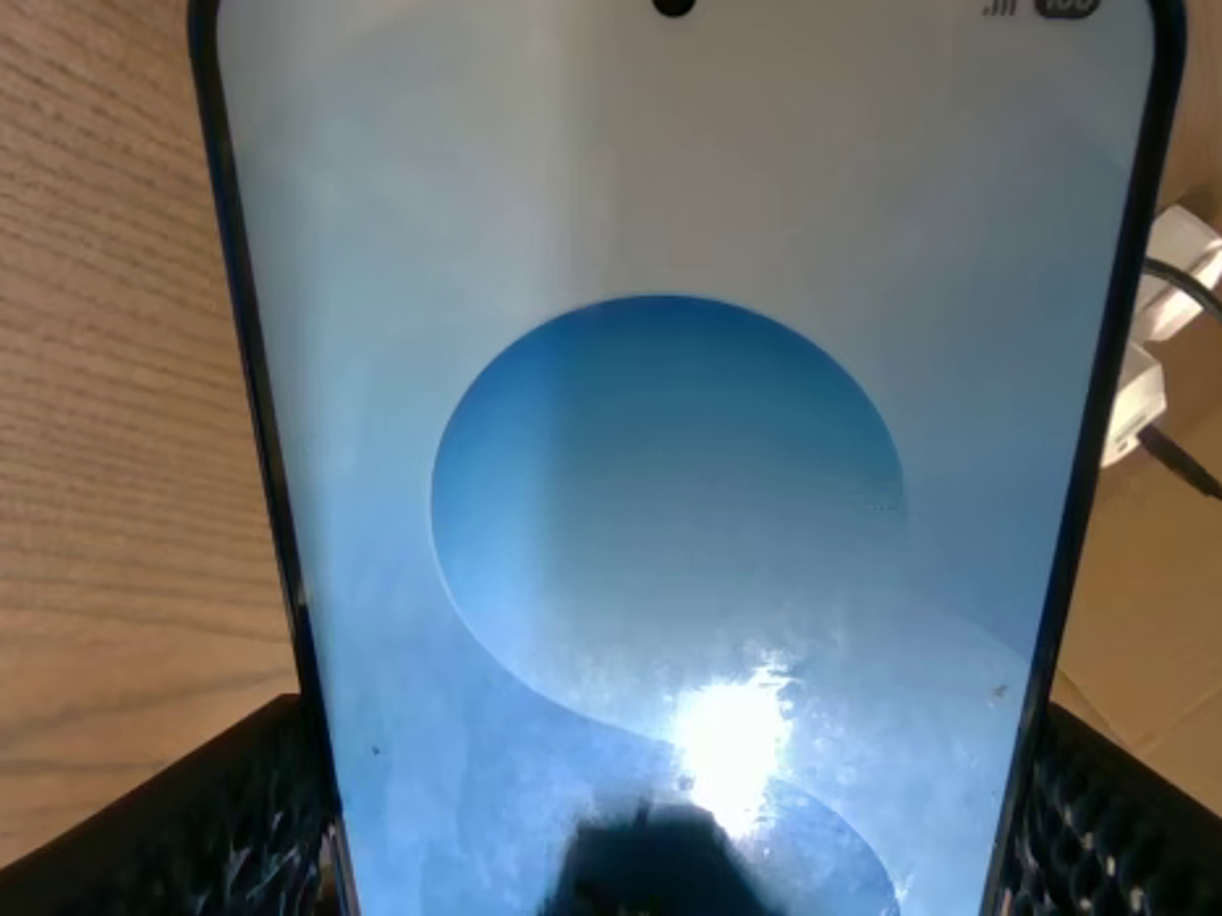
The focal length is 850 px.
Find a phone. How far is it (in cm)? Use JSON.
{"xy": [684, 234], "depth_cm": 7.1}
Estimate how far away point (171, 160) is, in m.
0.14
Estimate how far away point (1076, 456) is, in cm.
7.5
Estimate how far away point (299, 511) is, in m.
0.08
